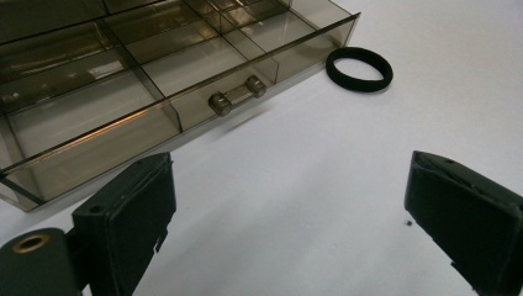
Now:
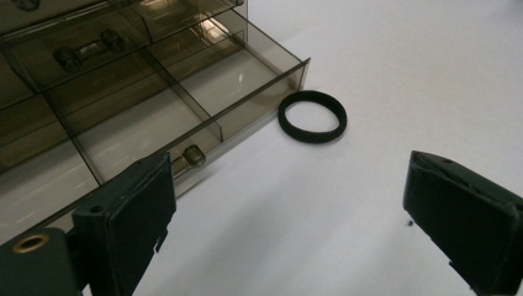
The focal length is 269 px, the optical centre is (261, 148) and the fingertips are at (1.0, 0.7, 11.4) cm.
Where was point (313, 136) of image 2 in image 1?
[362, 84]
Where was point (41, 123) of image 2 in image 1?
[106, 49]
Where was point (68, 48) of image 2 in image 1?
out of view
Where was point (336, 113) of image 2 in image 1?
[381, 70]
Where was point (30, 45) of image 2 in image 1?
out of view
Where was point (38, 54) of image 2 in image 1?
out of view
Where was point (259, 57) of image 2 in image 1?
[303, 18]
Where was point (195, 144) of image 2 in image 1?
[256, 76]
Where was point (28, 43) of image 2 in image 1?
out of view
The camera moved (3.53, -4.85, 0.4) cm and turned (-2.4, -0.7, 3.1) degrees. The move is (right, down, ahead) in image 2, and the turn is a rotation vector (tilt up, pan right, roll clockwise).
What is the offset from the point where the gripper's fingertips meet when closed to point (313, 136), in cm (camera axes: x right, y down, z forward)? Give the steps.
Match in image 1: (362, 84)
Lens distortion: small
Corrected for the turn = (362, 84) rotated by (2.4, 0.7, -3.1) degrees = (363, 66)
Shift in y = 66 − 136 = -70 px
Pixels from centre = 66 − 148 = -82 px
Depth = (focal length × move down − pixels from centre × move ahead) ÷ shift = (269 × (-4.85) − (-82) × 0.4) ÷ (-70) = (-1304.65 − (-32.8)) ÷ (-70) = -1271.85 ÷ (-70) = 18.2 cm
Right of the camera = (x − centre x) × depth ÷ focal length = (313 − 261) × 18.2 ÷ 269 = 3.5 cm
Down from the camera = (y − centre y) × depth ÷ focal length = (136 − 148) × 18.2 ÷ 269 = -0.8 cm
Offset = (right, down, depth) − fingertips = (3.5, -0.8, 18.2) − (1.0, 0.7, 11.4) = (2.5, -1.5, 6.8) cm
Between the fingers? no
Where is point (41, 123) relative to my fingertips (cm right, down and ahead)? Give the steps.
Match in image 1: (106, 49)
Lens distortion: small
Corrected for the turn = (106, 49) rotated by (2.4, 0.7, -3.1) degrees = (102, 45)
Shift in y = 45 − 123 = -78 px
Pixels from centre = 45 − 148 = -103 px
Depth = (focal length × move down − pixels from centre × move ahead) ÷ shift = (269 × (-4.85) − (-103) × 0.4) ÷ (-78) = (-1304.65 − (-41.2)) ÷ (-78) = -1263.45 ÷ (-78) = 16.2 cm
Right of the camera ≈ -13.5 cm
Down from the camera ≈ -1.5 cm
Offset = (right, down, depth) − fingertips = (-13.5, -1.5, 16.2) − (1.0, 0.7, 11.4) = (-14.5, -2.2, 4.8) cm
Between the fingers? no
